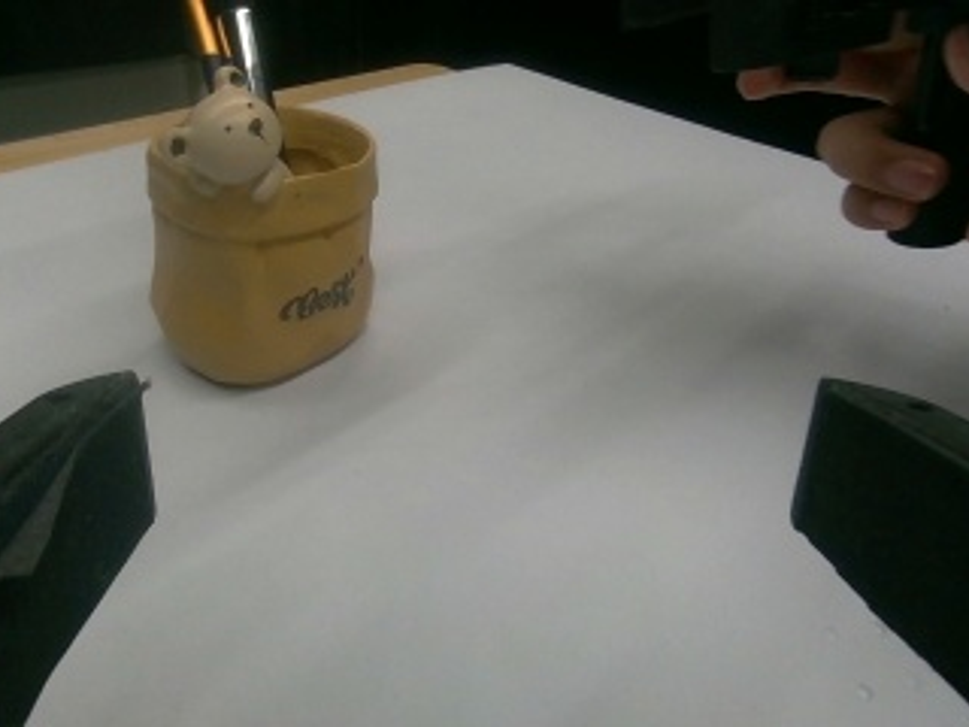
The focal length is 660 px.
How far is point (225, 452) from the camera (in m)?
0.216
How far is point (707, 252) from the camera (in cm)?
35.5
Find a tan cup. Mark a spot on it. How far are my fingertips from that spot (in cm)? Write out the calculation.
Where the fingertips would meet: at (462, 408), depth ≈ 11.4 cm
Tan cup: at (264, 274), depth ≈ 21.2 cm
Forward = object depth - fingertip depth = 21.2 - 11.4 = 9.8 cm
Right of the fingertips ≈ -5.5 cm
Down from the fingertips ≈ -3.7 cm
Distance = √(forward² + right² + down²) = √(9.8² + (-5.5)² + (-3.7)²) = 11.8 cm
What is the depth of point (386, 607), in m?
0.177
